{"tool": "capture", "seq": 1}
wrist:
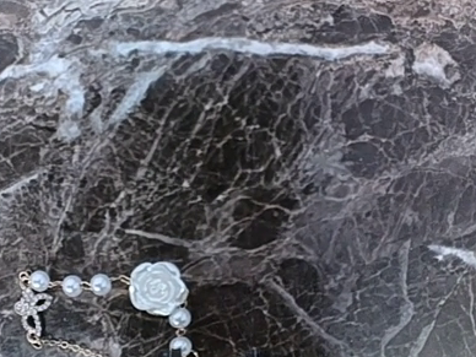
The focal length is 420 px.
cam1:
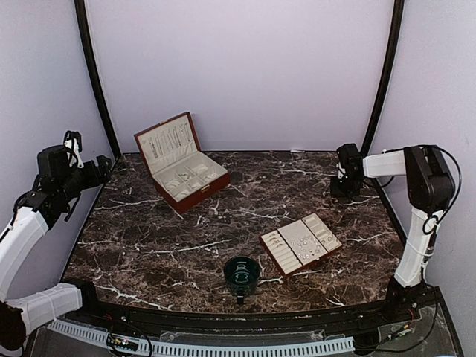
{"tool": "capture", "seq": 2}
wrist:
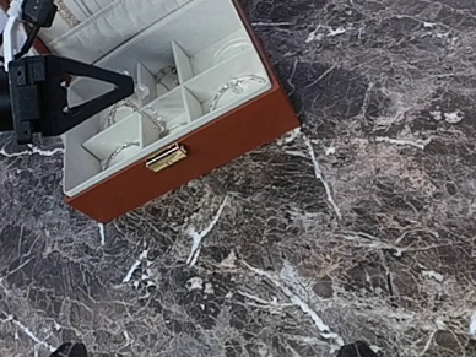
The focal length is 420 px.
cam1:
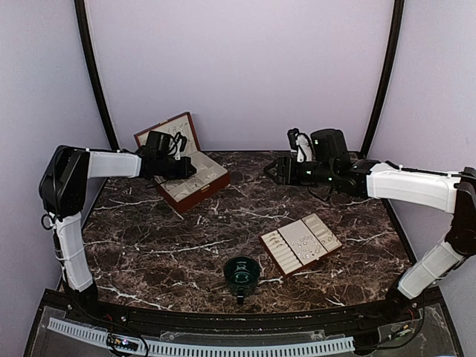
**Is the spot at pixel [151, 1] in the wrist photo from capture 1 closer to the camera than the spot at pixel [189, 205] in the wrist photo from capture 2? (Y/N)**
Y.

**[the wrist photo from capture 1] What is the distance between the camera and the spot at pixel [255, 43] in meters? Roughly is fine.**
0.11

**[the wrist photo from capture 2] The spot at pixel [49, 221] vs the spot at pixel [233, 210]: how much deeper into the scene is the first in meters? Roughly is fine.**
0.10

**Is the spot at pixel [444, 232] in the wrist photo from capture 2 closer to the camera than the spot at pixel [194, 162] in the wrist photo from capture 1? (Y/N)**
N.

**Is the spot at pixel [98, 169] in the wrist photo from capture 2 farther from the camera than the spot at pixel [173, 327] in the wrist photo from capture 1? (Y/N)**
Y.

